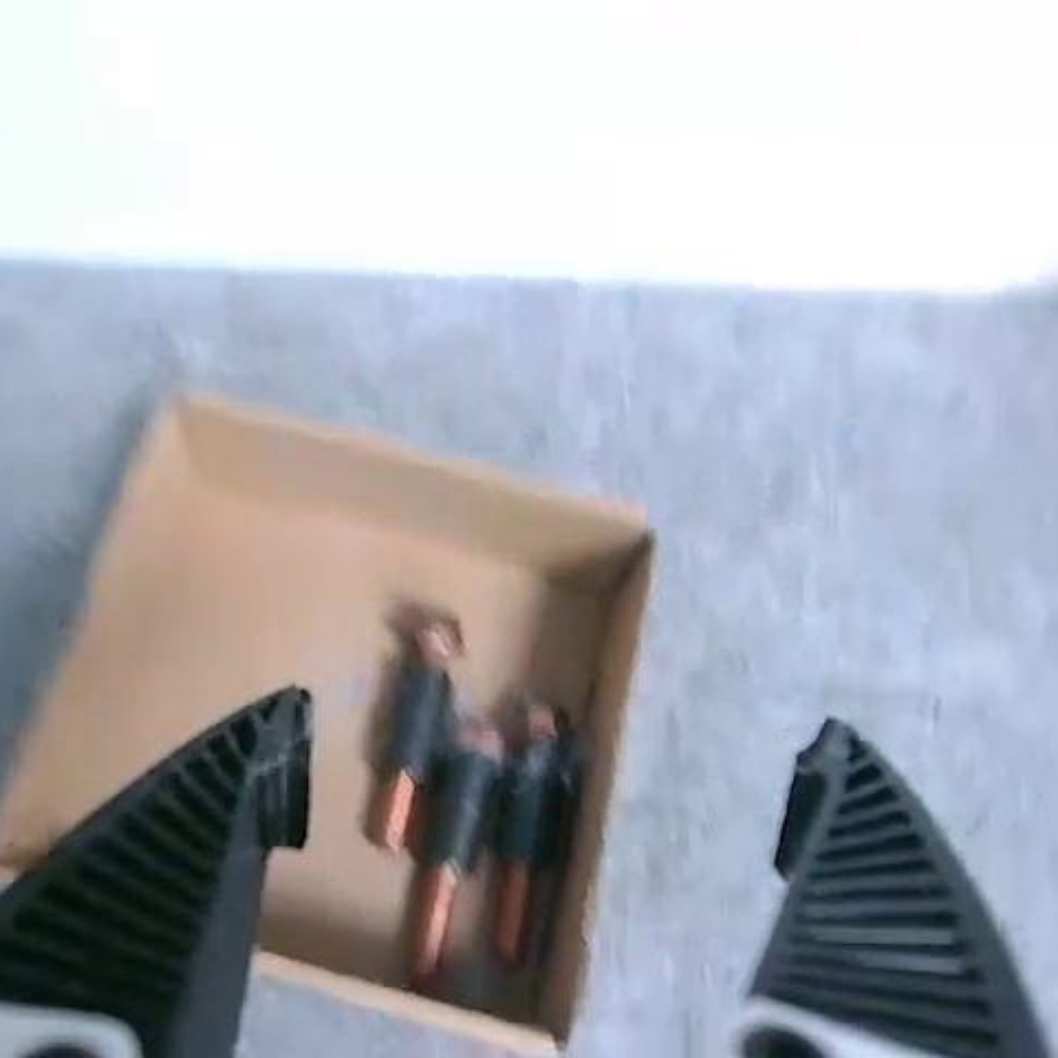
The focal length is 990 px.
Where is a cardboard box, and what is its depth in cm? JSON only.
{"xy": [265, 545], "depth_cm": 34.9}
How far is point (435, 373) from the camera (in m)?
0.382
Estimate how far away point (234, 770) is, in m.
0.110
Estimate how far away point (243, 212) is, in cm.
38.3
